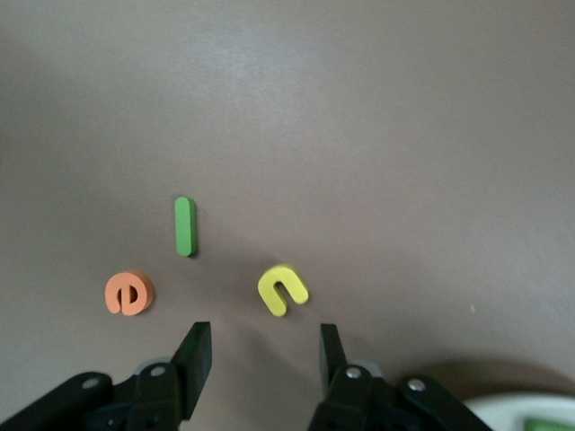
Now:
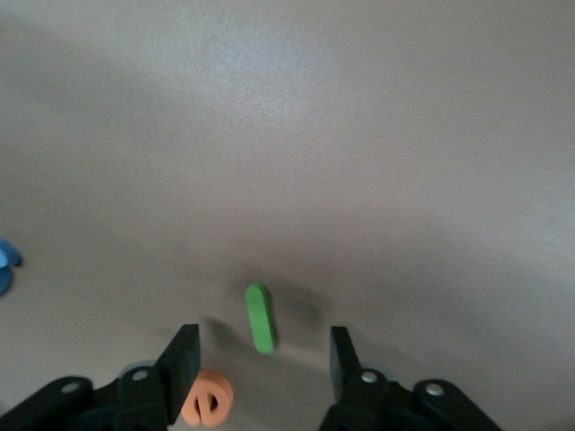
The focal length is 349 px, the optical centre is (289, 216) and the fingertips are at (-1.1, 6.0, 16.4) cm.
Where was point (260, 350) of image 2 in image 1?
[180, 253]
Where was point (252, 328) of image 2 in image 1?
[176, 232]
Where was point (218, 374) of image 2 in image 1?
[144, 274]
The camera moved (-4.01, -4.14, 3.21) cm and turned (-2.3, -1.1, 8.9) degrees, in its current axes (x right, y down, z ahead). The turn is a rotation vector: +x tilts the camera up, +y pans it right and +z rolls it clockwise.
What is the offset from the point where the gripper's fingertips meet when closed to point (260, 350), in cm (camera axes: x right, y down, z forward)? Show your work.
Match in image 1: (180, 253)
Lens distortion: small
Corrected for the turn = (180, 253) rotated by (2.3, 1.1, -8.9) degrees = (194, 254)
Shift in y = 254 - 350 = -96 px
Pixels from centre = 254 - 216 = 38 px
Depth = (focal length * move down - pixels from centre * move ahead) / shift = (349 * (-4.14) - 38 * 3.21) / (-96) = (-1444.86 - 121.98) / (-96) = -1566.84 / (-96) = 16.3 cm
Right of the camera = (x - centre x) * depth / focal length = (260 - 289) * 16.3 / 349 = -1.4 cm
Down from the camera = (y - centre y) * depth / focal length = (350 - 216) * 16.3 / 349 = 6.3 cm
Offset = (right, down, depth) - fingertips = (-1.4, 6.3, 16.3) - (-1.1, 6.0, 16.4) = (-0.3, 0.3, -0.1) cm
Between the fingers? yes
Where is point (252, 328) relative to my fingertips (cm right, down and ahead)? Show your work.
Match in image 1: (176, 232)
Lens distortion: small
Corrected for the turn = (176, 232) rotated by (2.3, 1.1, -8.9) degrees = (186, 235)
Shift in y = 235 - 328 = -93 px
Pixels from centre = 235 - 216 = 19 px
Depth = (focal length * move down - pixels from centre * move ahead) / shift = (349 * (-4.14) - 19 * 3.21) / (-93) = (-1444.86 - 60.99) / (-93) = -1505.85 / (-93) = 16.2 cm
Right of the camera = (x - centre x) * depth / focal length = (252 - 289) * 16.2 / 349 = -1.7 cm
Down from the camera = (y - centre y) * depth / focal length = (328 - 216) * 16.2 / 349 = 5.2 cm
Offset = (right, down, depth) - fingertips = (-1.7, 5.2, 16.2) - (-1.1, 6.0, 16.4) = (-0.6, -0.8, -0.2) cm
Between the fingers? yes
